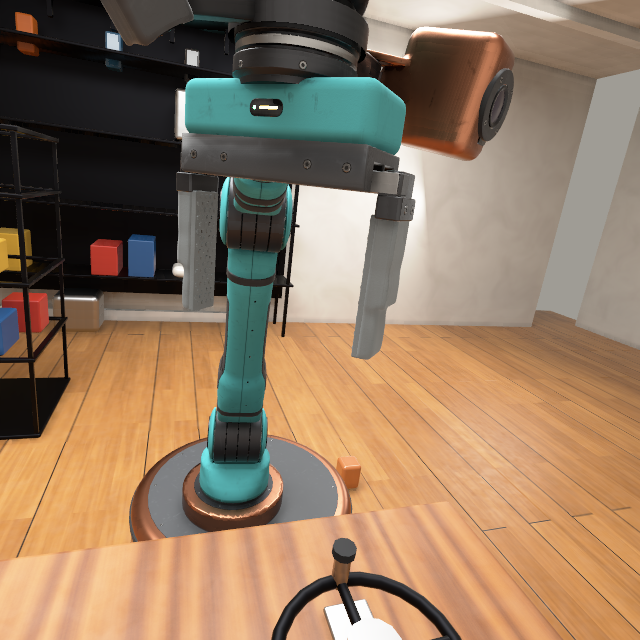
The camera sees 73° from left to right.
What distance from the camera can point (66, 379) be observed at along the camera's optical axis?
8.338 feet

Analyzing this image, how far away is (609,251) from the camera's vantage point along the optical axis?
510.4cm

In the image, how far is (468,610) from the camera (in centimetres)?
53.4

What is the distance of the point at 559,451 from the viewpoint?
245.0 cm

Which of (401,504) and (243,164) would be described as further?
(401,504)

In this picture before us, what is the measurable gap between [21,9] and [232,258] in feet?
11.333

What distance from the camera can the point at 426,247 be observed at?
4429 millimetres

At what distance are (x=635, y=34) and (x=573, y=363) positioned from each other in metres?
2.656

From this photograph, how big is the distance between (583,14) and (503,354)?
8.765ft

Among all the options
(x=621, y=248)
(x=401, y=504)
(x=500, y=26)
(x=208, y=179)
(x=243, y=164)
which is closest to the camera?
(x=243, y=164)

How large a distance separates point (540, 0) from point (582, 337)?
349.2cm

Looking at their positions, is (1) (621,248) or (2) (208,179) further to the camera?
(1) (621,248)

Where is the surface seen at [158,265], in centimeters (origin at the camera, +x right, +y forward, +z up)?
(-136.4, 365.0, 46.0)

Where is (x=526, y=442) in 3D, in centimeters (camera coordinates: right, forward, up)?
(119.7, 250.4, -71.0)

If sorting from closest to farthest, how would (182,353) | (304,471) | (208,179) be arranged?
1. (208,179)
2. (304,471)
3. (182,353)

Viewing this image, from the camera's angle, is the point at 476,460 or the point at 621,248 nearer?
the point at 476,460

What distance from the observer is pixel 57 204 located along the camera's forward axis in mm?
2271

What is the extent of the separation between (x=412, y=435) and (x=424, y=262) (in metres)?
2.459

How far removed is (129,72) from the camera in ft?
10.438

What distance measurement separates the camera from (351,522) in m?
0.655

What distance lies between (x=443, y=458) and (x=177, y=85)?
3.224m

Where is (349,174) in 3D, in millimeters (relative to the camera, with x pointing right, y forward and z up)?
(13, 197, 66)

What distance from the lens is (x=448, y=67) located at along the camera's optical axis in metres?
0.257
